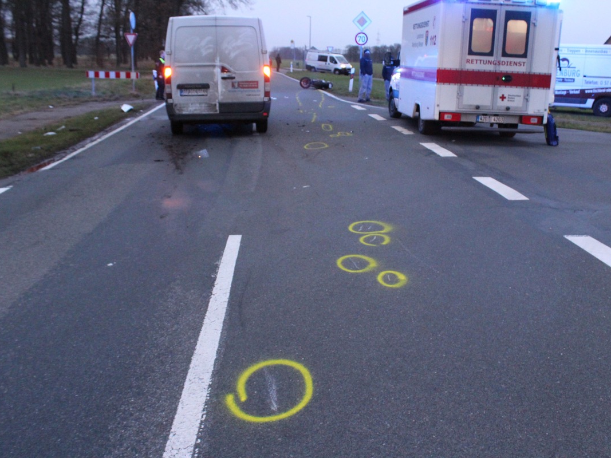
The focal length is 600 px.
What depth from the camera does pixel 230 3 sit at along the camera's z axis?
50028mm

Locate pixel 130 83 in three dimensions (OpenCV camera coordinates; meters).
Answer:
(-9.68, -8.05, 33.41)

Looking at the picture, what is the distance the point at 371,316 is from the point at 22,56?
191 ft

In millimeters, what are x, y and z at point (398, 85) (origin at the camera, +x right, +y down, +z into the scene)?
(2410, -3717, 15450)

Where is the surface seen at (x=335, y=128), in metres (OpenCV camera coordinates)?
(0.69, -2.33, 13.93)

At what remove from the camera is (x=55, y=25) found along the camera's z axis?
58557mm

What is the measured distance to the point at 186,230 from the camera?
20.7 feet

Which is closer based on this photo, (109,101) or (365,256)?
(365,256)

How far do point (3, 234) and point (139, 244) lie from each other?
5.06ft

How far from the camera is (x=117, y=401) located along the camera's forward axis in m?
3.26

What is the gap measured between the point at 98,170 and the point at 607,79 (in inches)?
914

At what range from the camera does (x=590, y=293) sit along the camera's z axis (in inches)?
183

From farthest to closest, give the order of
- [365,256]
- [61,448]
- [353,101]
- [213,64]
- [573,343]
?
[353,101], [213,64], [365,256], [573,343], [61,448]

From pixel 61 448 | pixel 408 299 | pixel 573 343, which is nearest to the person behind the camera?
pixel 61 448

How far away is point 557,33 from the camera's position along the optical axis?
11.6m

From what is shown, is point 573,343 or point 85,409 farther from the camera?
point 573,343

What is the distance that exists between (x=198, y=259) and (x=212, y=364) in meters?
1.95

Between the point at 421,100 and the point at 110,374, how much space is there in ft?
34.8

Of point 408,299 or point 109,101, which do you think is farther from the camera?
point 109,101

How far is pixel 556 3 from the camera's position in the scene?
1137 cm

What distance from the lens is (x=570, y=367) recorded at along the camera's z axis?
11.8ft

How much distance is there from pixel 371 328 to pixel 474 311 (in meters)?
0.82

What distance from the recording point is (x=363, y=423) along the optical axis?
3.05m
